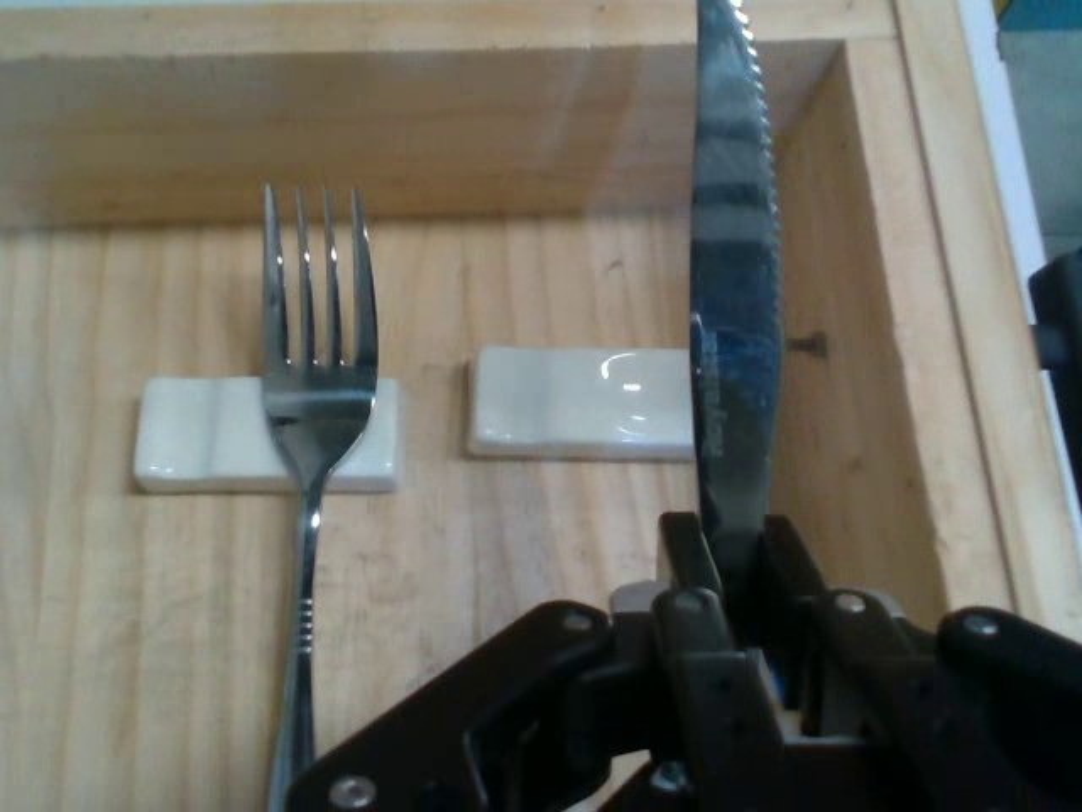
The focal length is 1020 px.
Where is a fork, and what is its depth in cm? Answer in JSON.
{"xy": [316, 401], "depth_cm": 29.5}
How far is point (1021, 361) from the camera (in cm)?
23.9
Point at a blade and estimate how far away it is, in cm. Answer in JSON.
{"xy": [734, 198], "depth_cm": 17.0}
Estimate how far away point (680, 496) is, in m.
0.316
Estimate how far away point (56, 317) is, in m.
0.321
